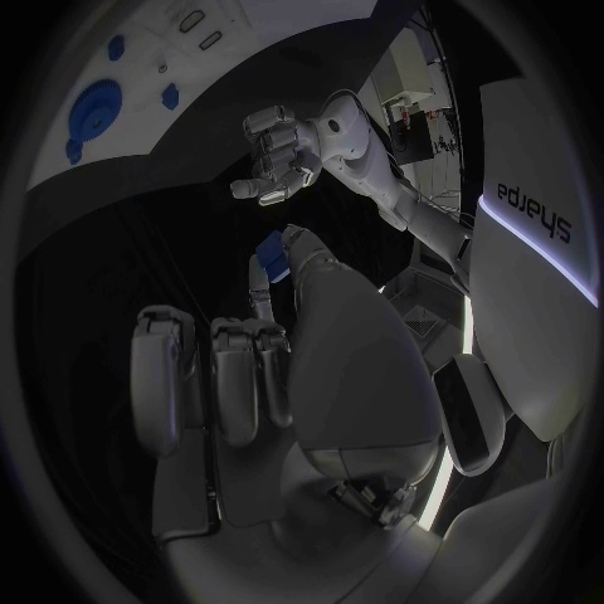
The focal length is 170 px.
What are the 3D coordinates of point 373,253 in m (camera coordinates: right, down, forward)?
(0.635, -0.318, 1.325)

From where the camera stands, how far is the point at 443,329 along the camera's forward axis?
7.592 ft

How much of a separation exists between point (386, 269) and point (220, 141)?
5.014 ft

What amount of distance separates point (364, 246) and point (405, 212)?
91.5 centimetres

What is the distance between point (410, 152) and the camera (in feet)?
3.699

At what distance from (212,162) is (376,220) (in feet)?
4.089

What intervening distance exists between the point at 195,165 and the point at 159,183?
0.111 m

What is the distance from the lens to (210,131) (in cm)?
26.6

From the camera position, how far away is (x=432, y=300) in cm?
280.2

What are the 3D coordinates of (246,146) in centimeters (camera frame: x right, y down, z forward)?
(-16.7, -40.3, 45.2)

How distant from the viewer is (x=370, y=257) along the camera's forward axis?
1.326m

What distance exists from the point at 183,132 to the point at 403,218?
1.780 ft

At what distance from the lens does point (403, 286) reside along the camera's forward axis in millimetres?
3366

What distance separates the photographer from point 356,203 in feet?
3.694

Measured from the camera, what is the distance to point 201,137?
0.266m

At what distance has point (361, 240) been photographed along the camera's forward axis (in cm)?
124.0

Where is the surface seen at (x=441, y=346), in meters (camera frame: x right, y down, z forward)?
(2.370, 0.604, 2.180)

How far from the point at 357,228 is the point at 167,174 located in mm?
1196
